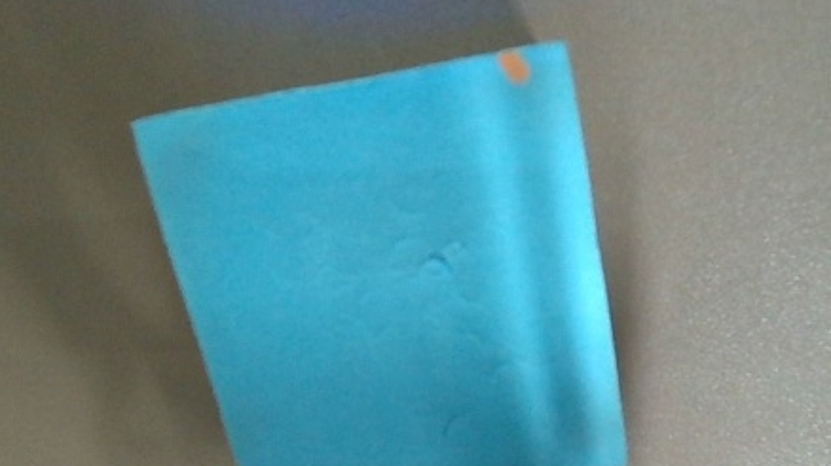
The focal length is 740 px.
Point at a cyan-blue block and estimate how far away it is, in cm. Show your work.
Pixel: (382, 243)
Endpoints: (193, 326), (598, 252)
Size in the image = √((598 - 193)² + (326 - 252)²) = 412 px
Actual size ≈ 5.7 cm
Distance from the camera = focal length × actual size / size in the image = 740 × 5.7 / 412 = 10.2 cm
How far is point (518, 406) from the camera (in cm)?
10.5
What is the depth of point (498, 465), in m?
0.108
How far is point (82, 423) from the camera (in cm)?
19.0
